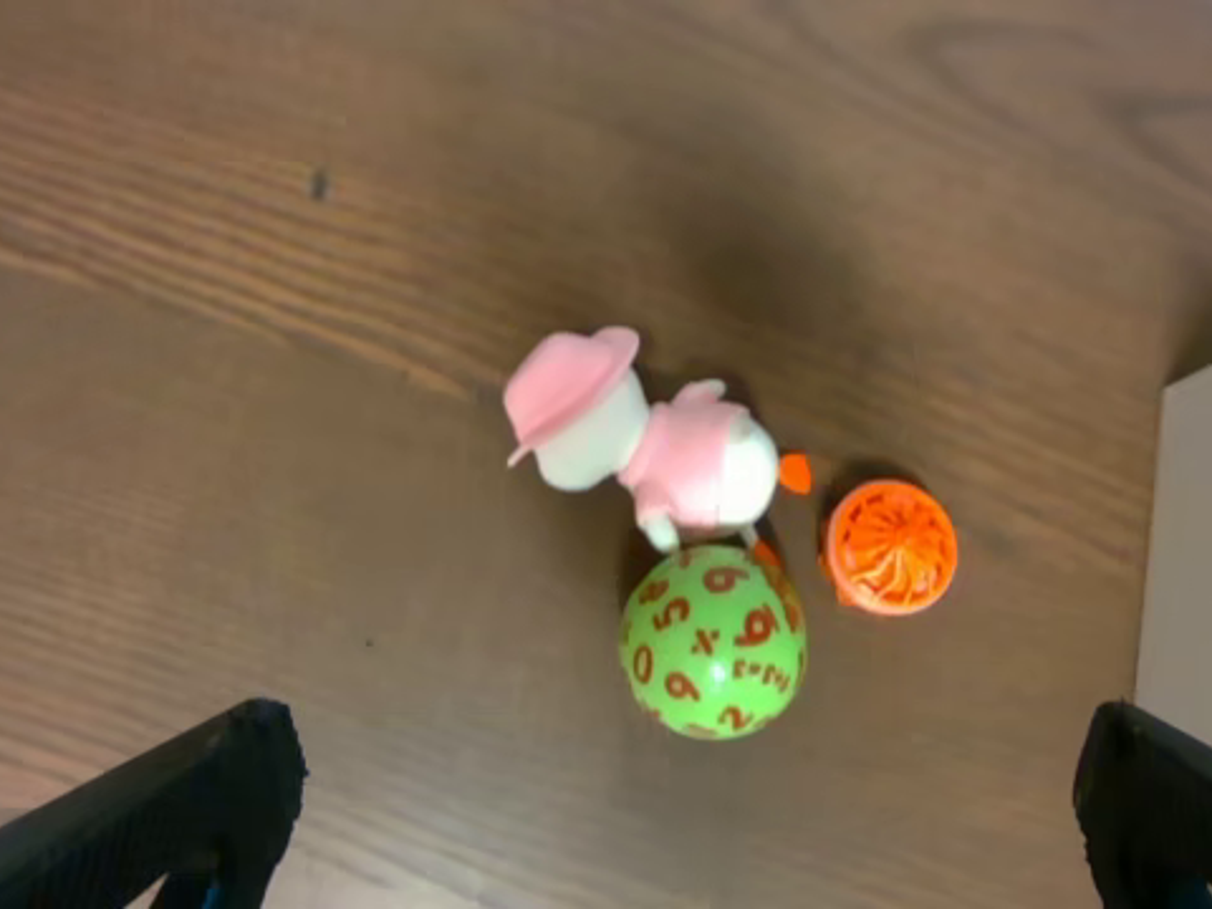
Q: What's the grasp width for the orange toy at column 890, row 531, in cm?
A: Best guess: 5.2 cm.
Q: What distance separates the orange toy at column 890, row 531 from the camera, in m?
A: About 0.320 m.
